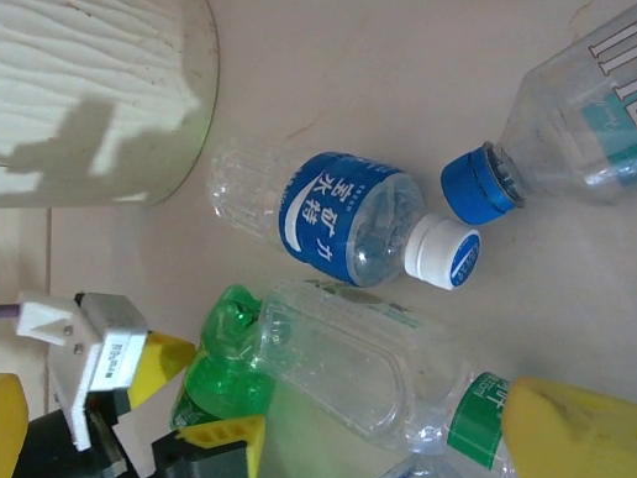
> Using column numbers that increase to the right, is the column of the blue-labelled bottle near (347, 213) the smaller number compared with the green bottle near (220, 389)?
no
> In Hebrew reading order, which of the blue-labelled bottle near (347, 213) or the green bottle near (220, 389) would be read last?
the green bottle
